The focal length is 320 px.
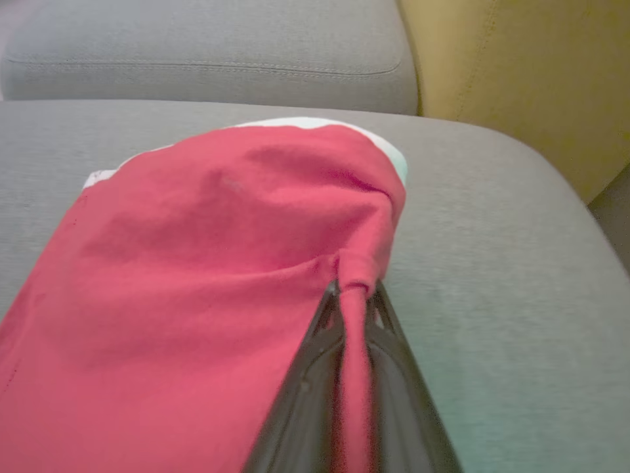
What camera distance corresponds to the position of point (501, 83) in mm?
362

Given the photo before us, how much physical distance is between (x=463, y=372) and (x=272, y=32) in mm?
487

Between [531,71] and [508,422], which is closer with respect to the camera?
[508,422]

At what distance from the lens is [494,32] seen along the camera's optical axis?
1.098 ft

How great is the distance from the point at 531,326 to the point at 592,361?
0.035 metres

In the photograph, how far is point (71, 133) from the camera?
0.922 feet

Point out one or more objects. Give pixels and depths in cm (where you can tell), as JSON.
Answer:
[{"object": "grey woven seat cushion", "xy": [520, 296], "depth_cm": 17.3}, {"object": "red garment", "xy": [191, 263]}]

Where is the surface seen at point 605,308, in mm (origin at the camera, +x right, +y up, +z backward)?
(173, -42, -170)

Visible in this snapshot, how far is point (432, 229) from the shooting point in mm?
205

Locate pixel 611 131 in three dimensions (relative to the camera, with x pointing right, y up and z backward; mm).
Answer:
(369, 134, -367)

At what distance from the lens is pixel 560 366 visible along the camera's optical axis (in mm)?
146

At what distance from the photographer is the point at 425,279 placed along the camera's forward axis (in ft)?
0.589

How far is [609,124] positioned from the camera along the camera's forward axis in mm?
361

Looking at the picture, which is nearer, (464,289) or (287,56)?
(464,289)

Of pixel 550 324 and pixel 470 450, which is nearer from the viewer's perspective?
pixel 470 450

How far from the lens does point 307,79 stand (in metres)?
0.425

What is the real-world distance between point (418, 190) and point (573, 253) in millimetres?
113

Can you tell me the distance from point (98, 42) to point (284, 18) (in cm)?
24.2
